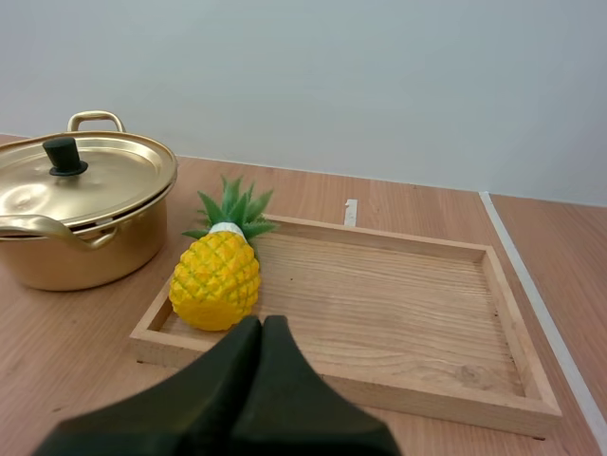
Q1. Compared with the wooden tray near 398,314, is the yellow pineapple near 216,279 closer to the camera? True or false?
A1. True.

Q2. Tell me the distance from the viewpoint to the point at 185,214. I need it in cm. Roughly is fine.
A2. Looks like 39 centimeters.

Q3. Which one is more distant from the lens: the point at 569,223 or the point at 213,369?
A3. Looks like the point at 569,223.

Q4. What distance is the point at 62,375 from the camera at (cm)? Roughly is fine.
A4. Roughly 24 centimeters from the viewpoint.

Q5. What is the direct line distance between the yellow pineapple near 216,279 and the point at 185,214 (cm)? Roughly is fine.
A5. About 19 centimeters, straight-line.

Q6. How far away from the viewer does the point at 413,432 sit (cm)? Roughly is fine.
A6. Estimated at 22 centimeters.

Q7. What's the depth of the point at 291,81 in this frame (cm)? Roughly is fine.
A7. Roughly 42 centimeters.

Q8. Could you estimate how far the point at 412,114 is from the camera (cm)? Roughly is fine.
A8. It's about 42 centimeters away.

